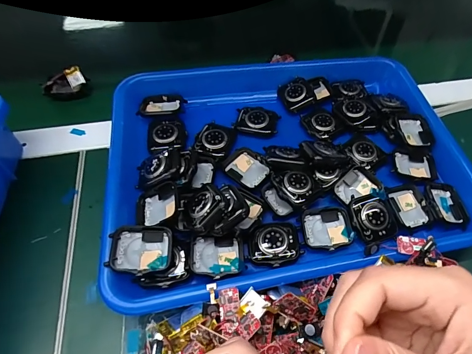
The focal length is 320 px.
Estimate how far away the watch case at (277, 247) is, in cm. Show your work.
Edges: (247, 244), (300, 244)
Actual span ~ 4.3 cm
Apparent span = 300 - 247 = 53 px
Depth = focal length * actual span / apparent span = 320 * 4.3 / 53 = 26.0 cm
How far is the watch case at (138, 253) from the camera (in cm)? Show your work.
Edges: (109, 251), (172, 251)
Actual span ~ 4.7 cm
Apparent span = 172 - 109 = 63 px
Depth = focal length * actual span / apparent span = 320 * 4.7 / 63 = 23.9 cm
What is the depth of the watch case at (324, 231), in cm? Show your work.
Edges: (302, 229), (352, 230)
Actual span ~ 4.3 cm
Apparent span = sqrt((352 - 302)**2 + (230 - 229)**2) = 50 px
Depth = focal length * actual span / apparent span = 320 * 4.3 / 50 = 27.5 cm
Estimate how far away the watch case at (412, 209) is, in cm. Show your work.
Edges: (400, 186), (418, 227)
Actual span ~ 4.2 cm
Apparent span = sqrt((418 - 400)**2 + (227 - 186)**2) = 45 px
Depth = focal length * actual span / apparent span = 320 * 4.2 / 45 = 29.9 cm
